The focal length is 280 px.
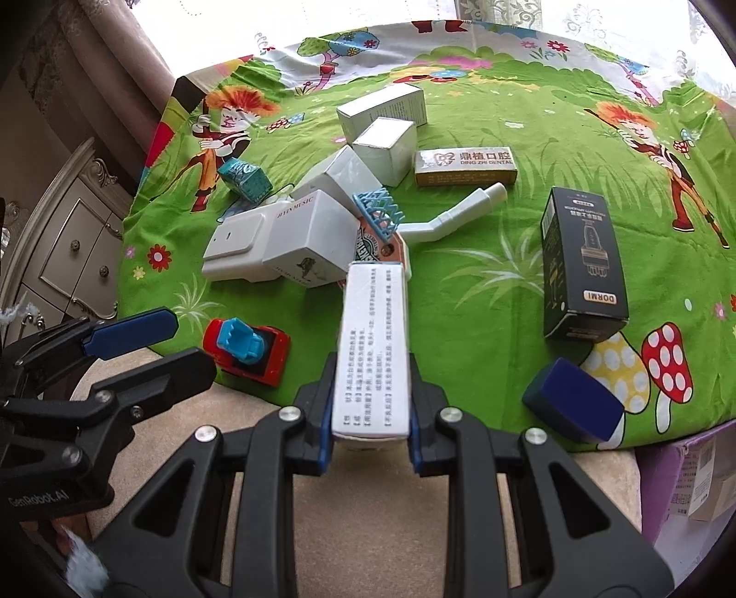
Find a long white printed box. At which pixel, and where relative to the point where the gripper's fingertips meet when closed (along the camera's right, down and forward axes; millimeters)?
(375,341), offset (0, -18, -34)

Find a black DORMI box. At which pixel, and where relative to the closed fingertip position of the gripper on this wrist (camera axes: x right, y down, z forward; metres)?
(581, 270), offset (0.100, -0.044, -0.019)

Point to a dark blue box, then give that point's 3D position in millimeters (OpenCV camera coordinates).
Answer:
(574,399), at (90, 51, 95)

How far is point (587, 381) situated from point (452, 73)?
1.426 ft

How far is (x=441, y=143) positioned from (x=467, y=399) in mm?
219

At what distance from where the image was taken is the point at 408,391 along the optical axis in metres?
0.08

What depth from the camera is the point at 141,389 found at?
0.07 meters

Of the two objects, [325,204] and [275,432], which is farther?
[325,204]

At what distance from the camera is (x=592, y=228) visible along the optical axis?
117mm

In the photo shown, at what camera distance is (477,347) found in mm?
144

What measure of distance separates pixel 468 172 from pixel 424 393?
0.540 feet

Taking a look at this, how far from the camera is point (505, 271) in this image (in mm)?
161

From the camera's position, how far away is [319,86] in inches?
15.91

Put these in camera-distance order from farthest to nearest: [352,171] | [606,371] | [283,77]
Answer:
1. [283,77]
2. [352,171]
3. [606,371]

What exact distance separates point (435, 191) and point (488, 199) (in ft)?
0.16

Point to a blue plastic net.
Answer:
[380,209]

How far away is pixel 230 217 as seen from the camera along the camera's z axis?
229 millimetres

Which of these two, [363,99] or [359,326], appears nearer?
[359,326]

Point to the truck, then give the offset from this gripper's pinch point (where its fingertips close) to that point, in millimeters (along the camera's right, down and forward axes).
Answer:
(248, 350), offset (-70, -1, 14)

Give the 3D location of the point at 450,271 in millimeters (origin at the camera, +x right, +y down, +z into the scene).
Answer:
(48, -9, 170)

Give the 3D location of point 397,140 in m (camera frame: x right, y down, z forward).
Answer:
(0.019, -0.107, 0.187)

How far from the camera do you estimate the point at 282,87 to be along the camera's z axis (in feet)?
1.30
